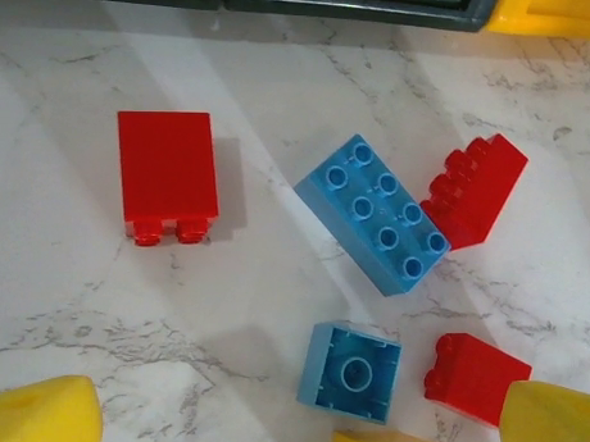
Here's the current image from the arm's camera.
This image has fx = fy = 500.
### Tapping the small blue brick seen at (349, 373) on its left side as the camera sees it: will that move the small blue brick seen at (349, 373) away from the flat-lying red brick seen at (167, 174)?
Yes.

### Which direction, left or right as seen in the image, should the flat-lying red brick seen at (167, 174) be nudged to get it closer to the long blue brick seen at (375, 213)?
Right.

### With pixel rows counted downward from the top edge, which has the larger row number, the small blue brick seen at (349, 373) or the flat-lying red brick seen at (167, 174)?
The small blue brick.

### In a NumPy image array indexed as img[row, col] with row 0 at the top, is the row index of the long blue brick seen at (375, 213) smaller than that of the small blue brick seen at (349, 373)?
Yes.

